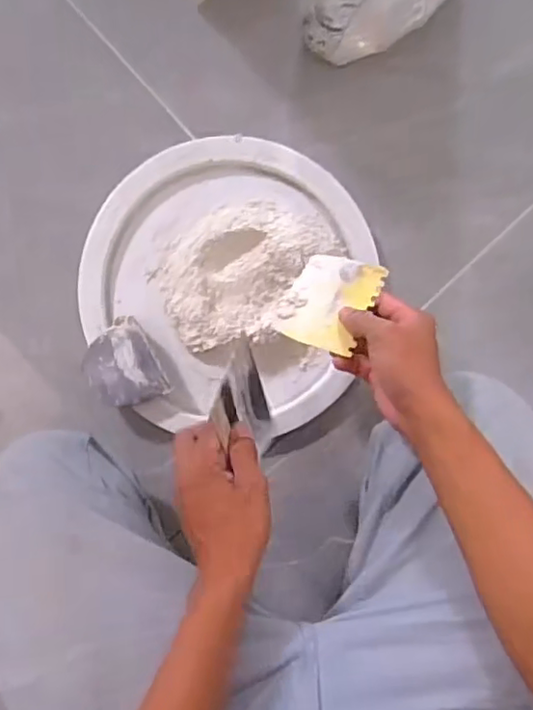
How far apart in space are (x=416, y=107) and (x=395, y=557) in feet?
1.481

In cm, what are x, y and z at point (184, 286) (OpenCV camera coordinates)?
(-8.5, -6.7, 61.9)

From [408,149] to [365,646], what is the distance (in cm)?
49.1

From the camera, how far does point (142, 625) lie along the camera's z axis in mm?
453

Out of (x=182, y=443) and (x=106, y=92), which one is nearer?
(x=182, y=443)

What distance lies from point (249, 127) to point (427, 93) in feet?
0.601

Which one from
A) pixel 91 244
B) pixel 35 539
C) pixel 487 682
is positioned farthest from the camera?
pixel 91 244

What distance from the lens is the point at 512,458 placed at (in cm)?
52.8

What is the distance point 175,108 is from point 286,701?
572mm

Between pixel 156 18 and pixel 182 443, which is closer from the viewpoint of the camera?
pixel 182 443

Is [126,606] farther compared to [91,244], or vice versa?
[91,244]

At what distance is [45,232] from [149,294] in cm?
13.8

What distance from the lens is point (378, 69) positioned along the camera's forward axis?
0.660 meters

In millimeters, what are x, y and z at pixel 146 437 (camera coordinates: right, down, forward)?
(-132, 91, 645)

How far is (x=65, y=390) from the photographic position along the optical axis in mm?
676

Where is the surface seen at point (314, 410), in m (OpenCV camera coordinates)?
(0.047, 0.060, 0.628)

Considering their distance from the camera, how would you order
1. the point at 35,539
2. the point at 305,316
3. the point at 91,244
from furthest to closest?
1. the point at 91,244
2. the point at 305,316
3. the point at 35,539

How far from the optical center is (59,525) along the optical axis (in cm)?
47.9

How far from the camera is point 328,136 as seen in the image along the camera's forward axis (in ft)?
2.216

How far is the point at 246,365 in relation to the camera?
0.520 metres

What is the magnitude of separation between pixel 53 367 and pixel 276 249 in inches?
11.00

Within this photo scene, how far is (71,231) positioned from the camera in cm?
66.2

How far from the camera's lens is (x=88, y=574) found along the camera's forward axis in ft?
1.516
